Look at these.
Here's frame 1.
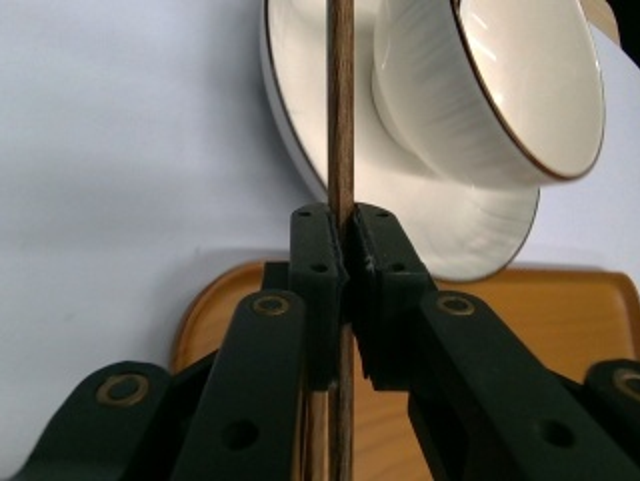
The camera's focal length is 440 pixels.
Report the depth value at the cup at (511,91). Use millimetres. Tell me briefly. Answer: Looks like 212 mm.
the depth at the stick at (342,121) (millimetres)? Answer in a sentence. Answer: The stick at (342,121) sits about 105 mm away.
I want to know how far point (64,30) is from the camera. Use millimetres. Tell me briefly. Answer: About 135 mm.
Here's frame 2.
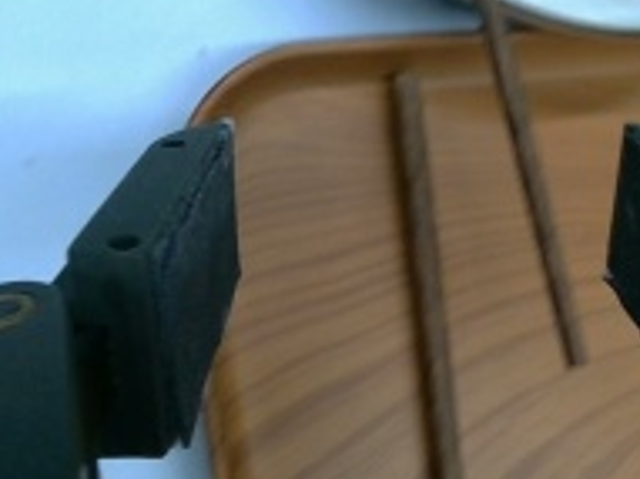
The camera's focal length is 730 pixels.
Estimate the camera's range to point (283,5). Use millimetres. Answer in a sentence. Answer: The depth is 174 mm.
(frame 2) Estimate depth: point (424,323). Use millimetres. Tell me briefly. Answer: 170 mm or so.
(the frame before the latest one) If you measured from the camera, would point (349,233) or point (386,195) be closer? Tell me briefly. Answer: Looks like point (349,233).
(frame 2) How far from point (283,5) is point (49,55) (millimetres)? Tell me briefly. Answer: roughly 54 mm
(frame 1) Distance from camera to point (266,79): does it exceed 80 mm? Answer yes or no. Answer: Yes.
